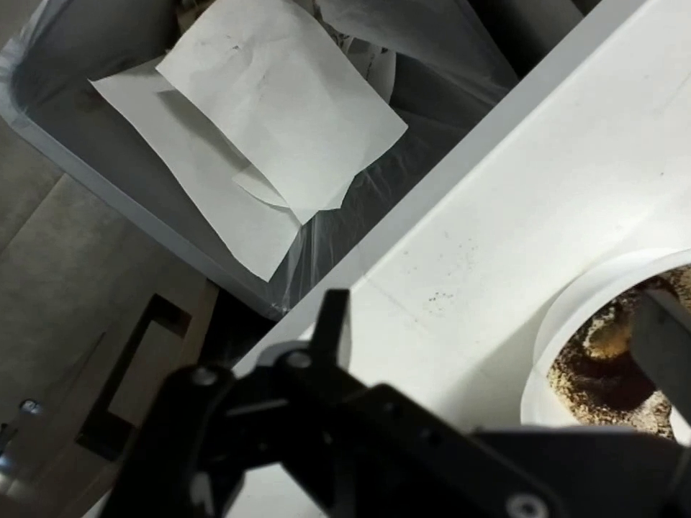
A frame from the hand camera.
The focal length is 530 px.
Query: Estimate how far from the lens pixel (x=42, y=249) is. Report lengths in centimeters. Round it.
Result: 116
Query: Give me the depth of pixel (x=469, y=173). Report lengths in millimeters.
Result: 244
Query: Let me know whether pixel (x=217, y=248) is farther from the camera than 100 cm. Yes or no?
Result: no
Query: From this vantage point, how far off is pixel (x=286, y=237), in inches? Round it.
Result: 27
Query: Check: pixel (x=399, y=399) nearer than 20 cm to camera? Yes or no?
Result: yes
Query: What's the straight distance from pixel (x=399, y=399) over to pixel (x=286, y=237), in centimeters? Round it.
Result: 59
